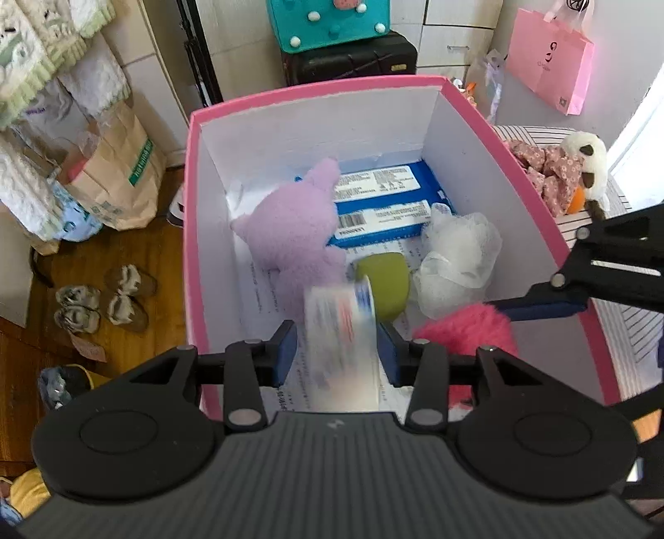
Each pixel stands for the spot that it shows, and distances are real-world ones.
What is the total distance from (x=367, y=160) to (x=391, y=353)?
0.682 ft

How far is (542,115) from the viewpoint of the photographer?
818 mm

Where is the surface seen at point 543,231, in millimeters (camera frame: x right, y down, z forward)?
(130, -15, 160)

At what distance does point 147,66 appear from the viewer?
0.733 m

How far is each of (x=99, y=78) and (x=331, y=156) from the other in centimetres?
89.3

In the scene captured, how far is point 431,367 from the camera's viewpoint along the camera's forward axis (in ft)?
0.291

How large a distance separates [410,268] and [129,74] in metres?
1.068

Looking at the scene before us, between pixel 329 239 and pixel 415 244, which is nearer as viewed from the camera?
pixel 329 239

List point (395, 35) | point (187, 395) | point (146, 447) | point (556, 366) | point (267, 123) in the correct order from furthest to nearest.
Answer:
1. point (395, 35)
2. point (267, 123)
3. point (556, 366)
4. point (187, 395)
5. point (146, 447)

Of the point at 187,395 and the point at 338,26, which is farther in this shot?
the point at 338,26

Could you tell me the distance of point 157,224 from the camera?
1067mm

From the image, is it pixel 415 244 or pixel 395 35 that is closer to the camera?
pixel 415 244

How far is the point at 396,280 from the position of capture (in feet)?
0.681

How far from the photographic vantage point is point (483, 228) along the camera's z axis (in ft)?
0.667

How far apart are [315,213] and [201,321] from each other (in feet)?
0.382

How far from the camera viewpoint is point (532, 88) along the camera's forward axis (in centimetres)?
73.9

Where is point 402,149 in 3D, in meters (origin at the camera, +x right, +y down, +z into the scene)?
(0.065, -0.101, 0.279)

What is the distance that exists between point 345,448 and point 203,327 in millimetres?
107

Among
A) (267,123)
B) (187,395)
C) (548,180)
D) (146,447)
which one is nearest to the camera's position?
(146,447)

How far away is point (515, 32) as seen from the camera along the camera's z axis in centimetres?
67.9

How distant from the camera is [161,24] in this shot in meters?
0.672

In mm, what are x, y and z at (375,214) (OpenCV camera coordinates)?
(35, -35, 260)

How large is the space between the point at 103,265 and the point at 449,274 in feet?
4.173
